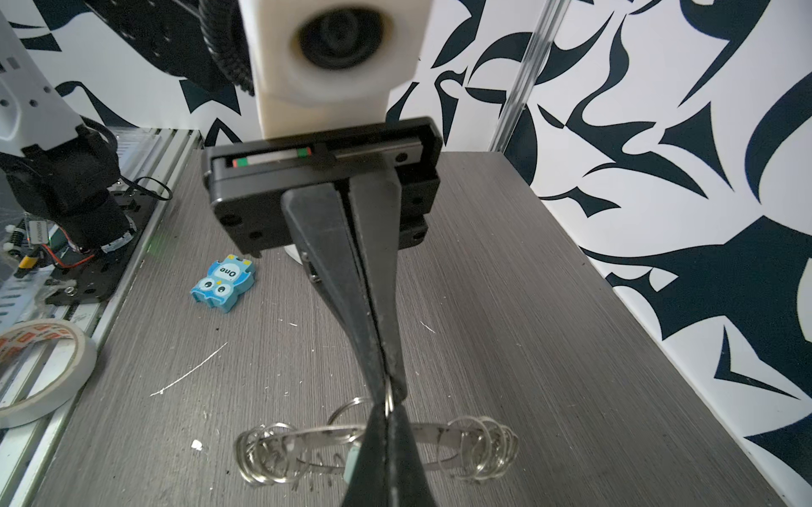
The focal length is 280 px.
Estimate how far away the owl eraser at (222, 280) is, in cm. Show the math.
Actual span ≈ 5.2 cm
Opposite edges: (208, 269), (239, 294)
Apparent span = sqrt((239 - 208)^2 + (294 - 269)^2) = 40 px
Distance = focal length * actual span / apparent span = 280 * 5.2 / 40 = 36.4 cm
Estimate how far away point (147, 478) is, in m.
0.248
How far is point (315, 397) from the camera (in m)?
0.307
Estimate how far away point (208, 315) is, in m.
0.350
